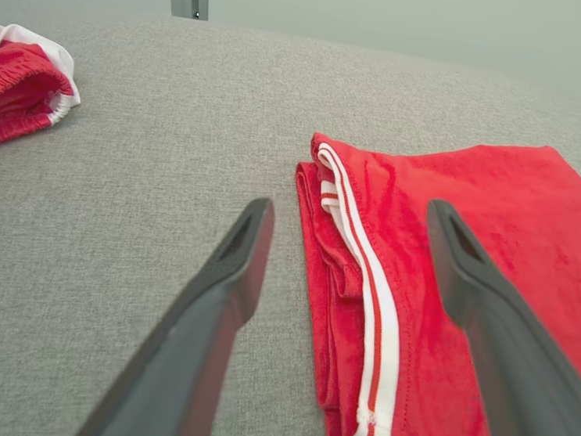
Seen from the camera, the folded red garment seen at (539, 249) lies at a depth of 20.4 cm.
Taking depth into account, the folded red garment seen at (539, 249) and the spot at (490, 290) are 16.8 cm apart.
The distance separating the spot at (38, 358) and the spot at (518, 203) is roughly 25.8 cm.
Taking depth into account, the spot at (424, 360) and the spot at (178, 76) are 26.6 cm apart.
The segment joining the spot at (396, 23) and the spot at (502, 301) has a length of 77.5 cm.
